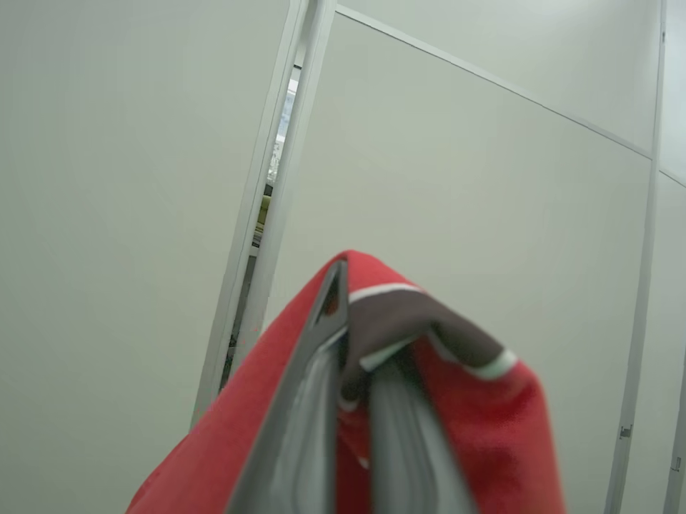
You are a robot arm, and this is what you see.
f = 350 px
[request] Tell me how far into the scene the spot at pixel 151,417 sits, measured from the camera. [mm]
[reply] about 547 millimeters
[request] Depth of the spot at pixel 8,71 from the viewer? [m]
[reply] about 0.474 meters
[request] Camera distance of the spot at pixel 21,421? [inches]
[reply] about 19.1 inches
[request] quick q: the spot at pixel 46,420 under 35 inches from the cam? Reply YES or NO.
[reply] YES
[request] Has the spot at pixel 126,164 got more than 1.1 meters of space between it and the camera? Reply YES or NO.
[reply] NO
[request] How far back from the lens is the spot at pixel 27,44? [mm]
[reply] about 481 millimeters
